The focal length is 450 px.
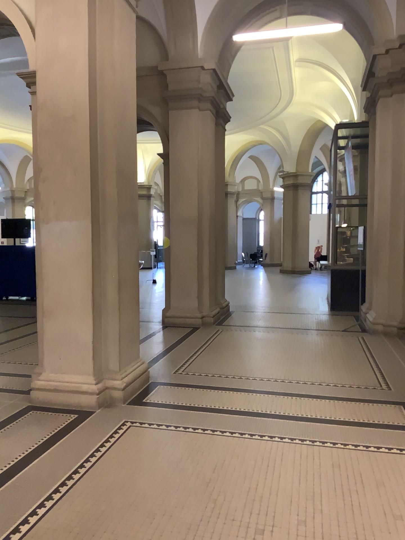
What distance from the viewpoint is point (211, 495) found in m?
2.74

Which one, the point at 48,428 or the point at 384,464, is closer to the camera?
the point at 384,464

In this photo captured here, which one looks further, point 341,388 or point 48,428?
point 341,388

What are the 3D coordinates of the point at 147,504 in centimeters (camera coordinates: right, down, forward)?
(-32, 142, 265)

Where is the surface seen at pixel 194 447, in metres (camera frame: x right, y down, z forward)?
(-0.06, 1.39, 3.40)

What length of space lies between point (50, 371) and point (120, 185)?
1.91 m

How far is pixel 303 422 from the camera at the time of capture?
3869mm

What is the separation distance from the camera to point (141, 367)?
468 cm

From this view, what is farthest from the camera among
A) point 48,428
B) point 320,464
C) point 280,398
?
point 280,398

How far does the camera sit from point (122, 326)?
442cm

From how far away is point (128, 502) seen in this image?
2668 millimetres

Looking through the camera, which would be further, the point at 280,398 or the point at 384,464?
the point at 280,398

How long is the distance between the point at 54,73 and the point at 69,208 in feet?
4.10

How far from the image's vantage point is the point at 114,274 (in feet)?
14.2

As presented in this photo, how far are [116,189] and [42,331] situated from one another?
155cm

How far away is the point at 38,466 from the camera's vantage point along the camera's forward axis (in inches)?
121

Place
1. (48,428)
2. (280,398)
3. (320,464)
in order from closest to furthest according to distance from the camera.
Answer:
(320,464)
(48,428)
(280,398)

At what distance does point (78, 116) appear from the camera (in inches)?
164

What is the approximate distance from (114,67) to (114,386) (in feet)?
9.94

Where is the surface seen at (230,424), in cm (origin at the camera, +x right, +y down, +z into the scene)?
(24, 136, 382)

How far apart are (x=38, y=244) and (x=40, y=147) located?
36.2 inches

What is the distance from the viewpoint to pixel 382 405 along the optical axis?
426 centimetres

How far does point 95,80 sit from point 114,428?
315cm
